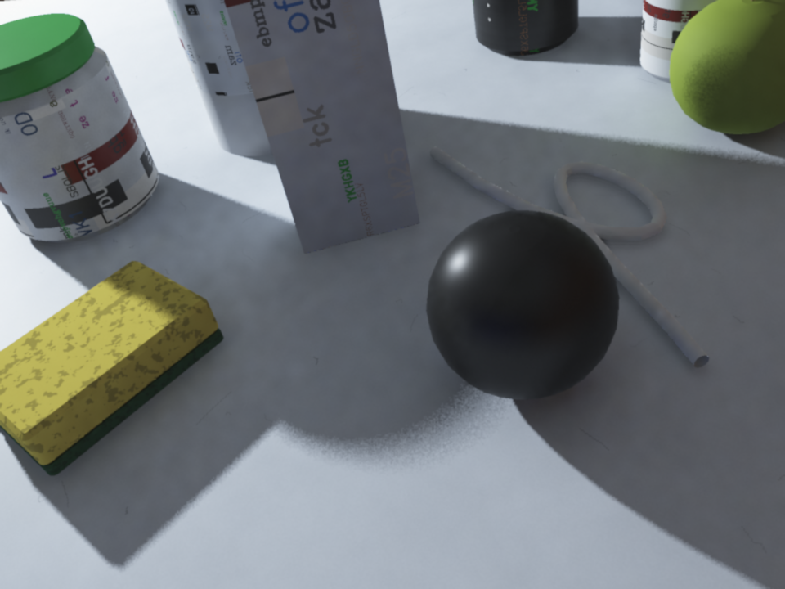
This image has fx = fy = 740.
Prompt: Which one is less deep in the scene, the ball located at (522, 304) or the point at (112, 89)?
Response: The ball located at (522, 304), I think.

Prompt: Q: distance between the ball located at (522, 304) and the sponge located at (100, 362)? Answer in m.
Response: 0.169 meters

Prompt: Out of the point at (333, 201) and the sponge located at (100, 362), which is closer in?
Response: That would be the sponge located at (100, 362).

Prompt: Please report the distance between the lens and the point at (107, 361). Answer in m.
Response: Maybe 0.292 meters.

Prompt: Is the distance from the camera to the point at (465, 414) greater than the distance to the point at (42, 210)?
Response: No

